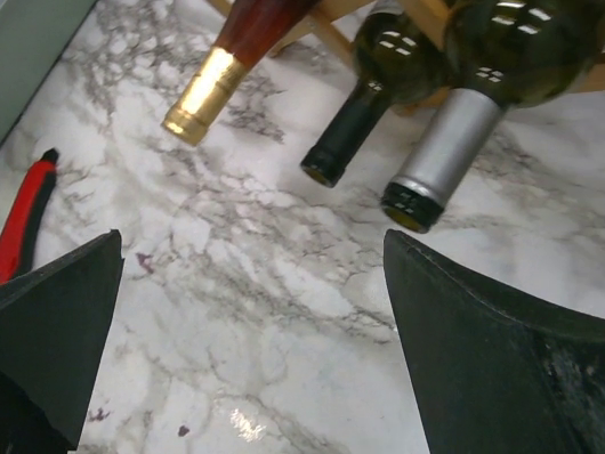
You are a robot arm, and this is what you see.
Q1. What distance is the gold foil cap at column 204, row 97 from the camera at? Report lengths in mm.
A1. 287

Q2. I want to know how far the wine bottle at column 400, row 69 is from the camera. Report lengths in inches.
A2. 12

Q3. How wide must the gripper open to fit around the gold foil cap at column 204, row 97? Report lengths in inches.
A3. 1

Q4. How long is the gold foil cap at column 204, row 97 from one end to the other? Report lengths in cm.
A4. 6

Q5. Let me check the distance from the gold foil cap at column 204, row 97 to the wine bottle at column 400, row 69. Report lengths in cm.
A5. 13

